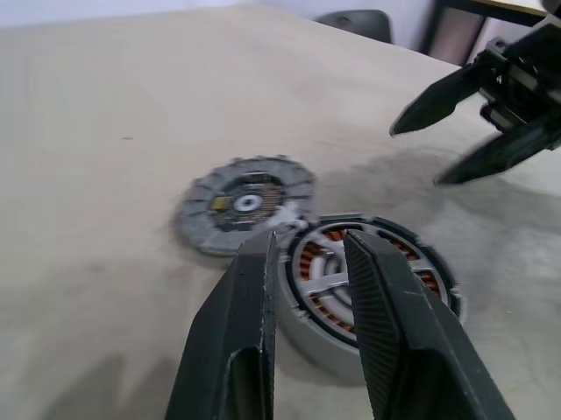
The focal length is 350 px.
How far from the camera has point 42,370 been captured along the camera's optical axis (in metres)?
0.135

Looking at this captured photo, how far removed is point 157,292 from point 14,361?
0.060 metres

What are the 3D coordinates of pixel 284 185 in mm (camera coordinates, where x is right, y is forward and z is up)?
(3, 233, 18)

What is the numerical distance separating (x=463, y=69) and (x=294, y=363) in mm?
207

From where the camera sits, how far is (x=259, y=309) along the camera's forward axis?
6.5 centimetres

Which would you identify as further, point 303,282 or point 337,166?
point 337,166

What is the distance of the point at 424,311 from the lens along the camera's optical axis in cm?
6.5

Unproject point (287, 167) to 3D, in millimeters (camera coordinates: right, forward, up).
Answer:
(5, 250, 32)

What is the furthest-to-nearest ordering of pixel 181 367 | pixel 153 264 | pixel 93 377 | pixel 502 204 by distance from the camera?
pixel 502 204 > pixel 153 264 > pixel 93 377 > pixel 181 367

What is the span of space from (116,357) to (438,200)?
0.222 metres

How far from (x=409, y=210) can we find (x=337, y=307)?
0.389 feet

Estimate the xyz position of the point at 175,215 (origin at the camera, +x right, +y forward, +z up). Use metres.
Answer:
(-0.063, 0.207, -0.003)

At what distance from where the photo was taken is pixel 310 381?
13.7 centimetres

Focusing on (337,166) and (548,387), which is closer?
(548,387)

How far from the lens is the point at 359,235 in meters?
0.094

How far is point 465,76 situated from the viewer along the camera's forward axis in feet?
0.719

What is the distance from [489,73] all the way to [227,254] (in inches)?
7.69

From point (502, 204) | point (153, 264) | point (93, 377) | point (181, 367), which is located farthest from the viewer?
point (502, 204)

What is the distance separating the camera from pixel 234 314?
0.065 meters

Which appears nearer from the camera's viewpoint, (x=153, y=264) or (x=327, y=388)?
(x=327, y=388)

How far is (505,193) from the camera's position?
0.266m

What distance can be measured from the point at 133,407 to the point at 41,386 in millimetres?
37

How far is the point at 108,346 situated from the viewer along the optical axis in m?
0.145
